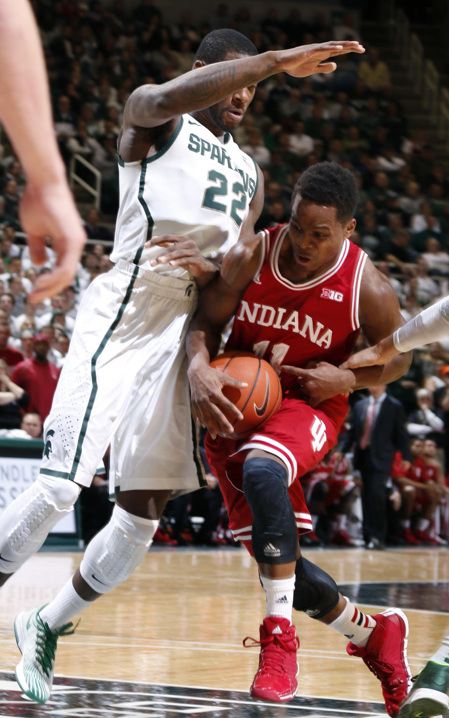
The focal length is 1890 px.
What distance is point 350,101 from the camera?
38.1 meters

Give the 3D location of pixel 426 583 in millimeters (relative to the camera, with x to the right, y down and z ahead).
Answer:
(1623, 1810, 15195)

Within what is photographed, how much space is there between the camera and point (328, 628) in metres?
10.9

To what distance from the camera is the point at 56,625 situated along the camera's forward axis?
7.00 meters

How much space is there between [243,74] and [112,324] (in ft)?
4.37

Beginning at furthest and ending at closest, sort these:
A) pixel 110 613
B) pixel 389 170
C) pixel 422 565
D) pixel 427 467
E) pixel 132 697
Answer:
1. pixel 389 170
2. pixel 427 467
3. pixel 422 565
4. pixel 110 613
5. pixel 132 697

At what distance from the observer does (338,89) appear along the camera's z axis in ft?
127

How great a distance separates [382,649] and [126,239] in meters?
1.86

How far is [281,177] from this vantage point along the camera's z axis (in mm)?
30906

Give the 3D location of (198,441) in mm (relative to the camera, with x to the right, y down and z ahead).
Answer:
(-103, 322, 7383)

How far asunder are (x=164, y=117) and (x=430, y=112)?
36.6 m

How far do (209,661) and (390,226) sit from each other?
24149 millimetres

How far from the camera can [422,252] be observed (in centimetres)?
3222

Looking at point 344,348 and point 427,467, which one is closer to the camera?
point 344,348

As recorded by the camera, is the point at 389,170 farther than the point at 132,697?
Yes

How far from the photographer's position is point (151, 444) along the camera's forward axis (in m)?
7.04

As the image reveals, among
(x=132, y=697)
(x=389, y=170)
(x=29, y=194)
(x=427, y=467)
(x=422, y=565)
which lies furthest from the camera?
(x=389, y=170)

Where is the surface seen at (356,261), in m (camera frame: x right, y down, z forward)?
(0.50, -0.37, 7.19)

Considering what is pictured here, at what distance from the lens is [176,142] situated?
285 inches

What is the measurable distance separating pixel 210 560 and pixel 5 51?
1553cm

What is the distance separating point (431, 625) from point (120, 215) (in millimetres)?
4338

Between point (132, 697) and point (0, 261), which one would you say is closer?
point (132, 697)

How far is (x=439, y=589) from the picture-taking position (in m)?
14.5
